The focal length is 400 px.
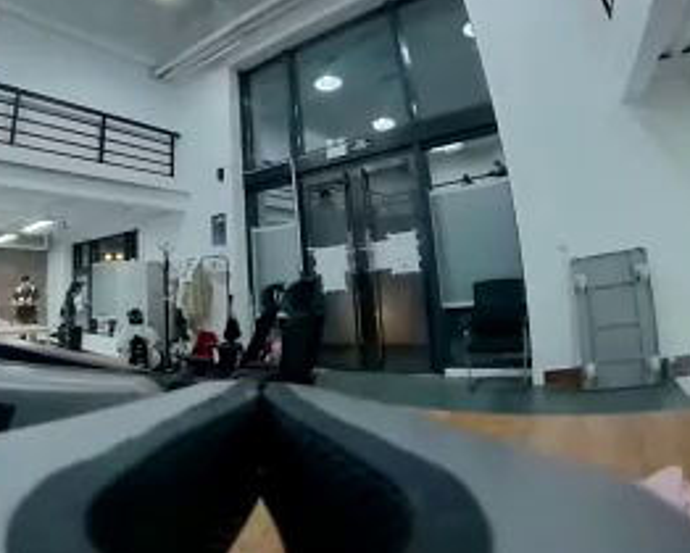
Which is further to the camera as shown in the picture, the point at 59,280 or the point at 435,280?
the point at 59,280

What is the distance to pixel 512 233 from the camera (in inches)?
154.70

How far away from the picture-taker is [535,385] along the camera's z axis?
359.9 centimetres

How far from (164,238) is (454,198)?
173.20 inches

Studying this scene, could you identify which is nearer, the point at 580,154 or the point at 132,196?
the point at 580,154

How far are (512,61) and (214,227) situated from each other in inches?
167.20

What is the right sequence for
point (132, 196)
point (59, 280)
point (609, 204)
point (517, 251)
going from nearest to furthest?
point (609, 204) < point (517, 251) < point (132, 196) < point (59, 280)

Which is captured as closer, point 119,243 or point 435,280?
point 435,280

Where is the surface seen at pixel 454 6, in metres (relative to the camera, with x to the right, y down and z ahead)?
(1.391, -3.010, 3.926)

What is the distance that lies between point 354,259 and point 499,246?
1637mm

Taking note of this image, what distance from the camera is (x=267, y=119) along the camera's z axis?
17.643 feet

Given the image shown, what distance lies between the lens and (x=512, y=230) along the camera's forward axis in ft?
12.917

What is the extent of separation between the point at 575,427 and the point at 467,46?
426.0 cm

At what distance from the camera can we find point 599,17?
2.999m

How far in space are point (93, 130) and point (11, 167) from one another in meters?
1.376

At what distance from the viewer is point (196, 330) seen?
530.2 cm

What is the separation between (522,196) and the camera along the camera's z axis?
3615 mm

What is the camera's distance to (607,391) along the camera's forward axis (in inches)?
123.73

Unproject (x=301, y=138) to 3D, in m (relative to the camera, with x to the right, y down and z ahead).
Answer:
(-0.551, -1.844, 5.086)

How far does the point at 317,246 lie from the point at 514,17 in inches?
135.03

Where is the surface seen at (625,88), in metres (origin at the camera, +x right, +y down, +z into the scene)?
(2.399, -1.411, 2.817)

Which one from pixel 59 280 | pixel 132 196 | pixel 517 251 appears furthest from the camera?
pixel 59 280

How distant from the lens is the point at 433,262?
433.8cm
